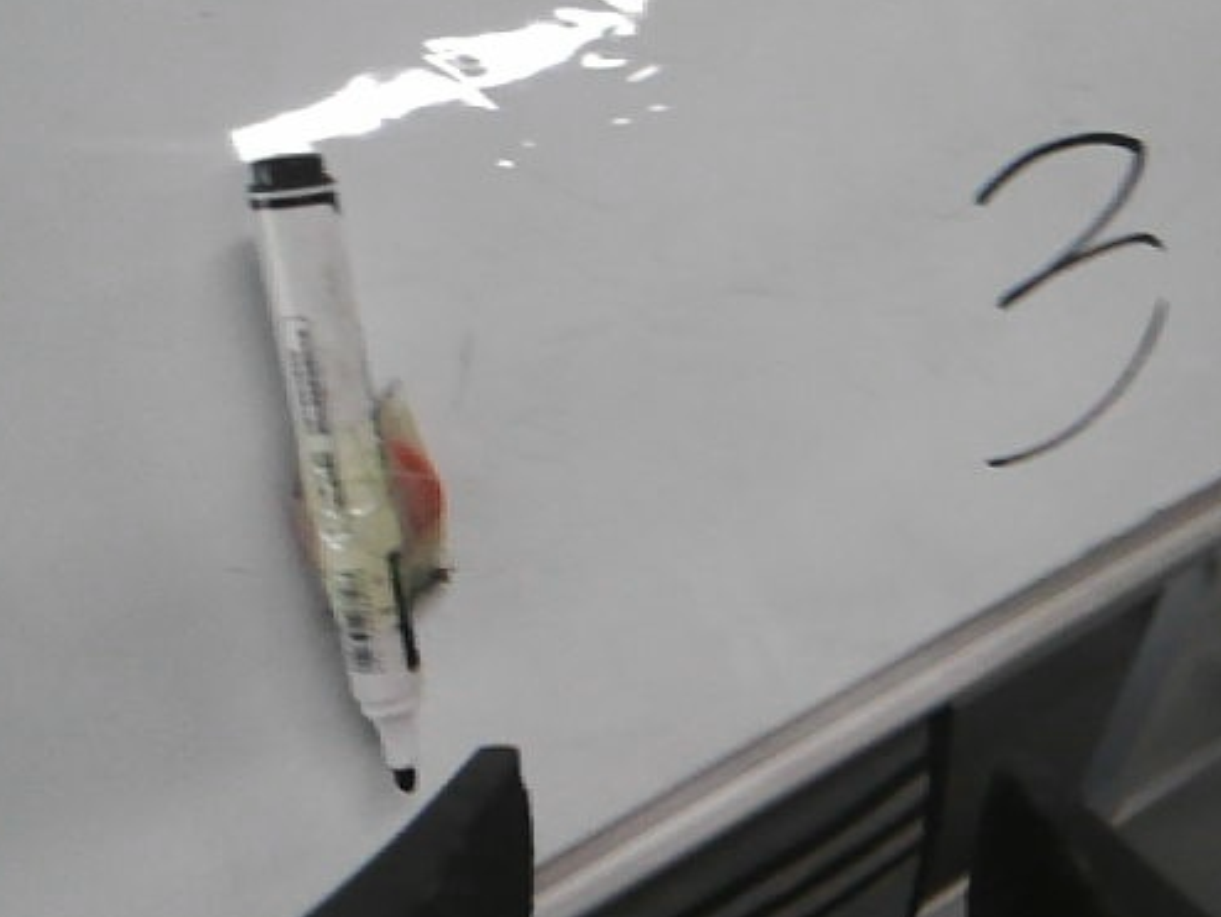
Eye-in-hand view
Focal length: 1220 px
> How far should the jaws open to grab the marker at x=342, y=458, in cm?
~1.6 centimeters
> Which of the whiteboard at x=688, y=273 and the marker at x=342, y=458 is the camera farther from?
The whiteboard
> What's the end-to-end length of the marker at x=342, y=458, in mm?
~138 millimeters
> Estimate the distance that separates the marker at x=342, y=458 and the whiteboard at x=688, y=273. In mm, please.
~91 millimeters
